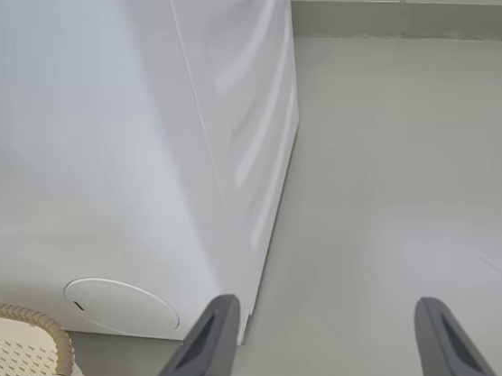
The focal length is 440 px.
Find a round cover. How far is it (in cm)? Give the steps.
Position in the image: (118, 307)
Endpoints: (65, 289), (177, 326)
Size in pixels = √((177 − 65)² + (326 − 289)²) = 118 px
True size ≈ 10.3 cm
Depth = focal length × true size ÷ size in pixels = 440 × 10.3 ÷ 118 = 38.4 cm
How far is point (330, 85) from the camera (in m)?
0.785
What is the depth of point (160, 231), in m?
0.315
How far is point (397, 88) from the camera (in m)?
0.764
